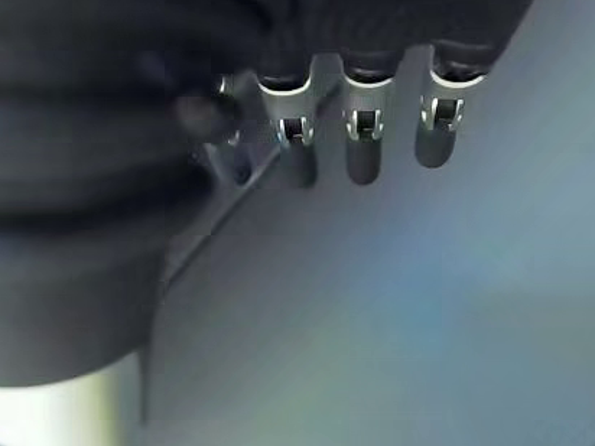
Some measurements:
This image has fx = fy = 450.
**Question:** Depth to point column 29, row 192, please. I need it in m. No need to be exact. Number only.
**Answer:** 0.05

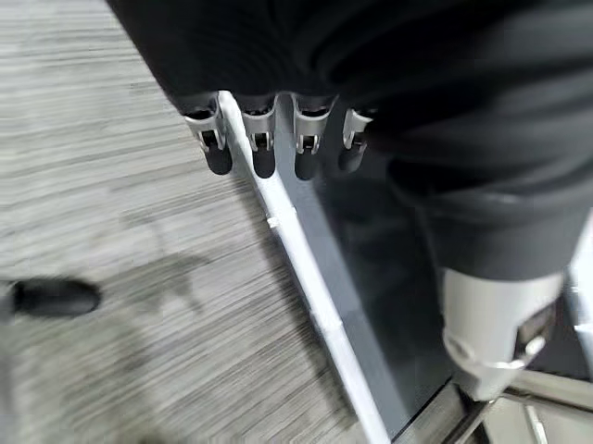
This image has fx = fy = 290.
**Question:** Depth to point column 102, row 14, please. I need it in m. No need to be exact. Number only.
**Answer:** 0.58

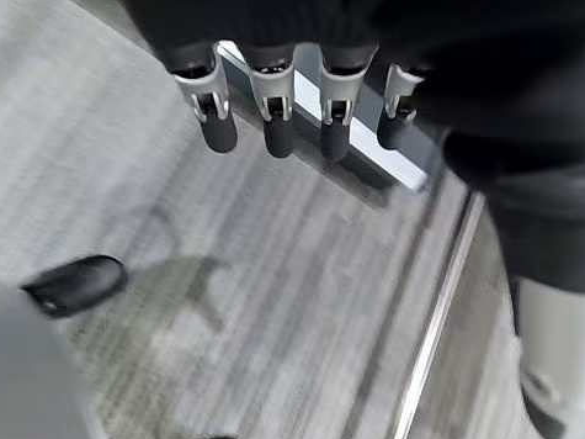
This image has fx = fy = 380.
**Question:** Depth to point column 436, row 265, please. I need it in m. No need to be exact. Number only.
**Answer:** 0.77

